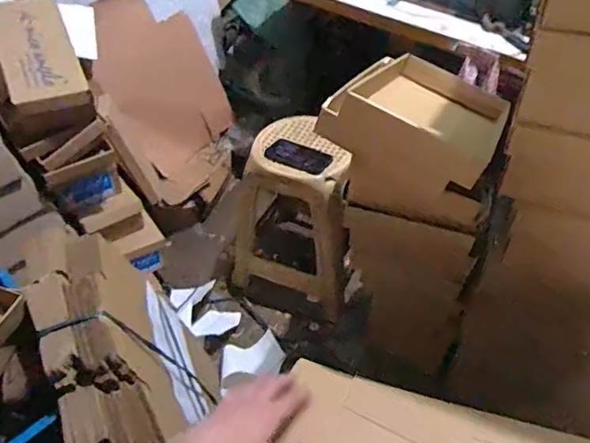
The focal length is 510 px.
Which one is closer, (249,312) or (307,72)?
(249,312)

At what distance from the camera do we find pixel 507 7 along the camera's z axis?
3.598 ft

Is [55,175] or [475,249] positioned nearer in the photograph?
[475,249]

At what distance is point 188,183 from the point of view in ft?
5.396

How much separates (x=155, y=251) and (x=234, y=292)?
250 millimetres

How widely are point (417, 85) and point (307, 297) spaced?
69.3 cm

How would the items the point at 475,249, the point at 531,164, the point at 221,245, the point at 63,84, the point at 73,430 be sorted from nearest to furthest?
the point at 73,430 → the point at 531,164 → the point at 475,249 → the point at 63,84 → the point at 221,245

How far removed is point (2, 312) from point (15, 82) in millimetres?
591

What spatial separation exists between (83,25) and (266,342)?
999mm

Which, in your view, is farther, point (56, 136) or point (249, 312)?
point (249, 312)

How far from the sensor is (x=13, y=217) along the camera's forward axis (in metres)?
1.139

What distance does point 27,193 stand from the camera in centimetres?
112.6

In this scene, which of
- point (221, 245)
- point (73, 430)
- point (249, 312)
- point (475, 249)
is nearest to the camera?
point (73, 430)

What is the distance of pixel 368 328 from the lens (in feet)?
4.404

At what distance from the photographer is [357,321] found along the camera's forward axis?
135.6 centimetres

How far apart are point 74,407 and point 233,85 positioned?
1355mm

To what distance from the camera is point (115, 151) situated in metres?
1.265

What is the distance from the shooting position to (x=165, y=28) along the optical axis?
62.76 inches

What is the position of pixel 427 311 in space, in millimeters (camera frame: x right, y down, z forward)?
(336, 228, 1285)

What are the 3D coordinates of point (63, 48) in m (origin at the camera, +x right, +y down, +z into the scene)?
(-0.507, -0.379, 1.109)

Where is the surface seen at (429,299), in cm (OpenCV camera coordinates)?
(34.0, 19.8, 128.4)

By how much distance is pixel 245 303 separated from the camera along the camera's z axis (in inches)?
56.82

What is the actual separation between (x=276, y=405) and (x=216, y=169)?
1171 mm
